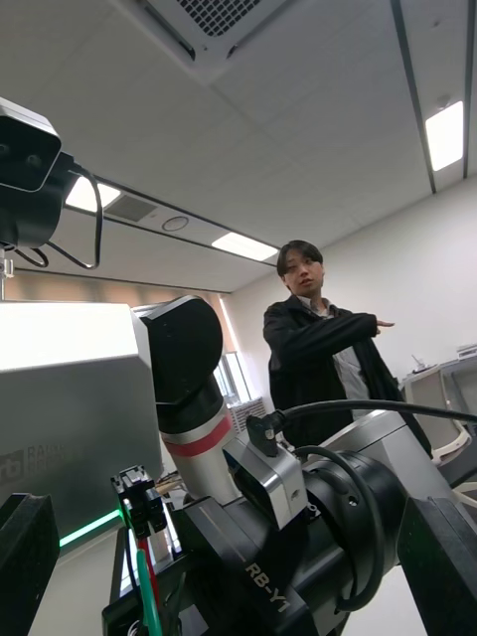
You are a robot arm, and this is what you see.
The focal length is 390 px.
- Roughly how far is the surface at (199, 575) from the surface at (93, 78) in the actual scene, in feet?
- approx. 7 ft
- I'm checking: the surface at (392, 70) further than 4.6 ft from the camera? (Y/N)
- Y
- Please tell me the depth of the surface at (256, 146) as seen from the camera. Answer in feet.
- approx. 9 ft
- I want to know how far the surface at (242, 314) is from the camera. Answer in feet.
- approx. 21 ft
